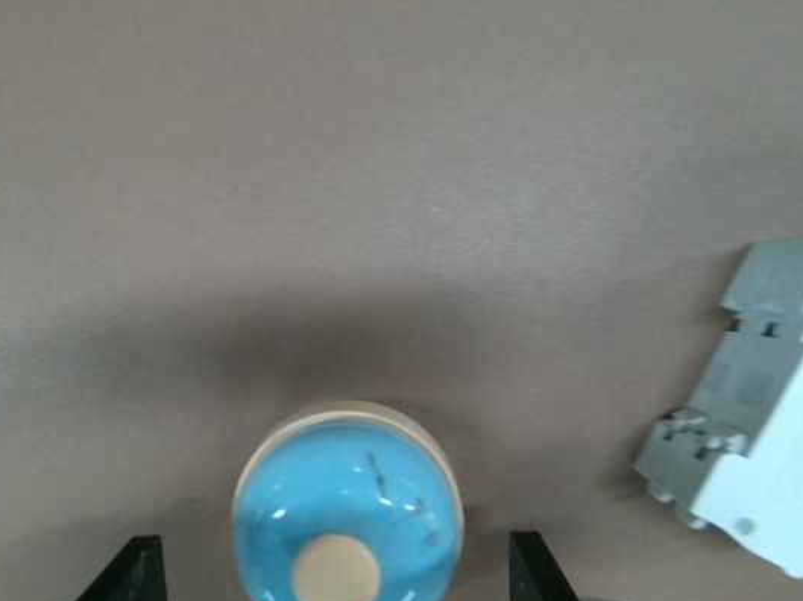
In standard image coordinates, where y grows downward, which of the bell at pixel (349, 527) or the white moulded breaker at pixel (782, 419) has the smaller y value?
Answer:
the white moulded breaker
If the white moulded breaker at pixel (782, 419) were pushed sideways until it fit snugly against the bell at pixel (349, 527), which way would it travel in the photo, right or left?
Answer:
left
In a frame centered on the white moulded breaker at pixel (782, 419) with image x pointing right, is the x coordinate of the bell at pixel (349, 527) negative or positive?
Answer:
negative
